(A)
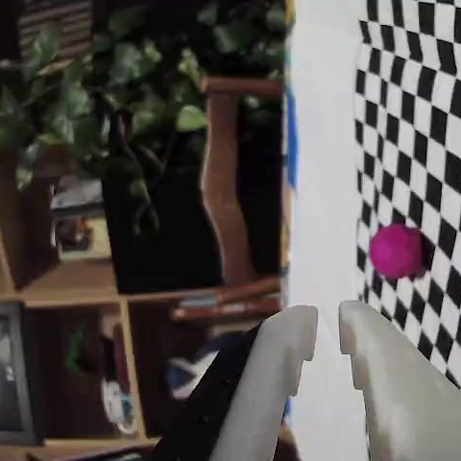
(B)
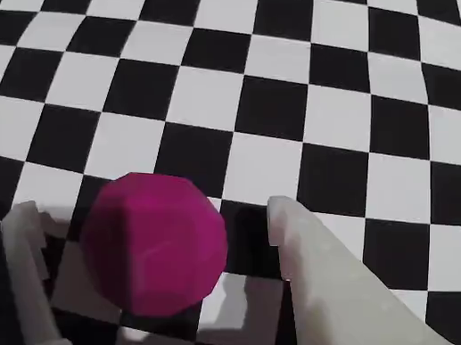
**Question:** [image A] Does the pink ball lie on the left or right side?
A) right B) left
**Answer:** A

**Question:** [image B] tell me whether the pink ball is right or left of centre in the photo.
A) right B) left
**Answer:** B

